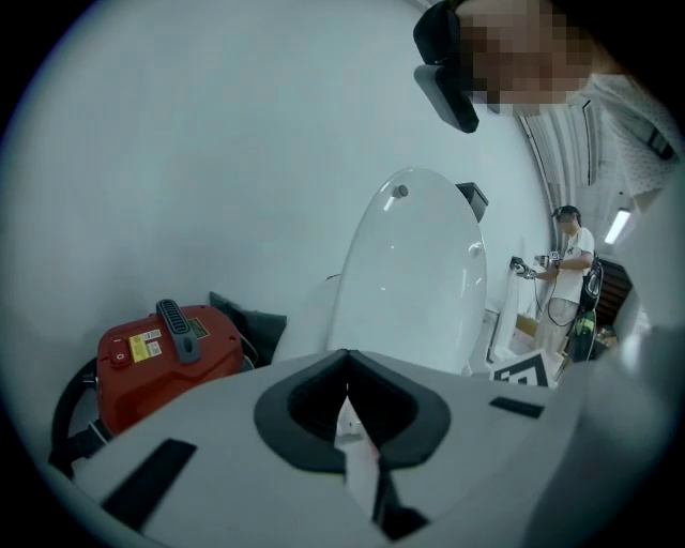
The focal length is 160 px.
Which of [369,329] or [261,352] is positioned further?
[261,352]

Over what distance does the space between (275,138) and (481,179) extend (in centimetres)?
103.1

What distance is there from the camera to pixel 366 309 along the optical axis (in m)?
0.177

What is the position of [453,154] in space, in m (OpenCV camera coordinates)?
(0.516, -0.565, 0.587)

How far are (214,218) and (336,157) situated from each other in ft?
1.350

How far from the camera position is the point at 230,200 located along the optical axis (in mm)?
382

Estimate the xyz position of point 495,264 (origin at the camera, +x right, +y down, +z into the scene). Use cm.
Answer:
(104.8, -5.3, 89.6)

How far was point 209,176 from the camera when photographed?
34.2cm

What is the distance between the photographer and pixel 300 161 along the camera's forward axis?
0.421 m

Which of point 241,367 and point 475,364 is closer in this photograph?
point 241,367

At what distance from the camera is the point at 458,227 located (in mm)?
269

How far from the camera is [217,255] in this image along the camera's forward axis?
39.9 centimetres

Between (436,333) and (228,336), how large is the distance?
0.379 m

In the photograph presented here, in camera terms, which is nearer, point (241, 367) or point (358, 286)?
point (358, 286)

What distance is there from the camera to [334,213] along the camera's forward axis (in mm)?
488

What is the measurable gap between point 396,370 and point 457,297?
29.1cm

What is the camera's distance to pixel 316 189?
0.455 meters
